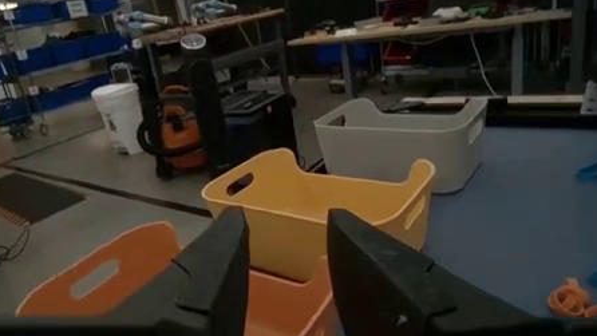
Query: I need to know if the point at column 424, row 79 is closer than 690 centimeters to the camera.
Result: Yes
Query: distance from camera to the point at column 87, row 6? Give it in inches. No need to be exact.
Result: 183 inches from the camera.
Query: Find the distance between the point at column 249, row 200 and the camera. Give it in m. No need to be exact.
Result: Its depth is about 0.49 meters.
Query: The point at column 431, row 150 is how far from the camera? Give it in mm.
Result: 505 millimeters.
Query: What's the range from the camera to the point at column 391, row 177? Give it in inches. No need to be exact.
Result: I'd estimate 22 inches.
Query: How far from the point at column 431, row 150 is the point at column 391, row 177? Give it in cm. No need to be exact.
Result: Estimated: 6 centimeters.
